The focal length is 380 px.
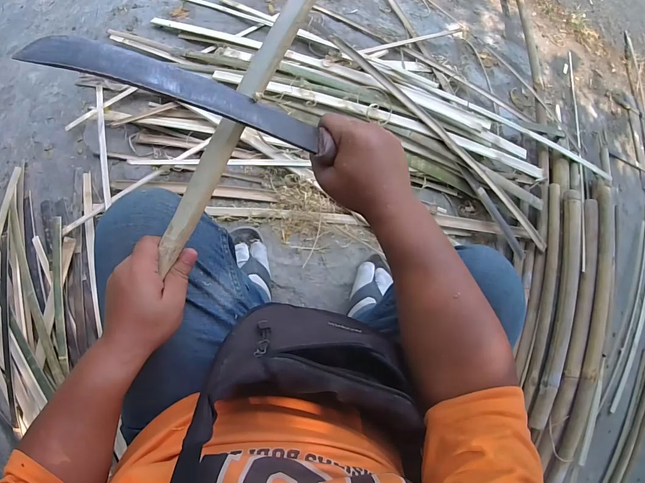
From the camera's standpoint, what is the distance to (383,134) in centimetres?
36.9

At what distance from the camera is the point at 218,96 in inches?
11.83

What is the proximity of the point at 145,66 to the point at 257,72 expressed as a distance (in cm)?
10.6

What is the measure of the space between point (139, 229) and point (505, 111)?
1021 millimetres

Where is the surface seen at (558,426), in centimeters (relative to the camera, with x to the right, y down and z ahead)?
(65.3, 45.5, 75.0)

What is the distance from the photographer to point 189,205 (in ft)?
1.111

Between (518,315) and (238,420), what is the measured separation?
0.343m

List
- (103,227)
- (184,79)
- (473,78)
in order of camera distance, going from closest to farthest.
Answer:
(184,79), (103,227), (473,78)

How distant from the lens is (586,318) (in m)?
0.800

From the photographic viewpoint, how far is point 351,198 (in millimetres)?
373

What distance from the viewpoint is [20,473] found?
0.204m

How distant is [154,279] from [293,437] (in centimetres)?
19.6

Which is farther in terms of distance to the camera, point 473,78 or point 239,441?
point 473,78

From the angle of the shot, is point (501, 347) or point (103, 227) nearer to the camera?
point (501, 347)

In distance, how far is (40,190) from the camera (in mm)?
710

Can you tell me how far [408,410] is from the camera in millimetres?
317

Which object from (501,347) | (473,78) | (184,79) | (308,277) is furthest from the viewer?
(473,78)

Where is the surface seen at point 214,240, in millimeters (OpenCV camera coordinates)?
(-128, -1, 434)

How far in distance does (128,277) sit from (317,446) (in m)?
0.235

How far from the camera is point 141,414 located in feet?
1.210

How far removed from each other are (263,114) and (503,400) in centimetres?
34.6

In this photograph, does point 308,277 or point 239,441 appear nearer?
point 239,441

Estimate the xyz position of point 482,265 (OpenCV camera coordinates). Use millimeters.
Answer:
(191, 26, 413)
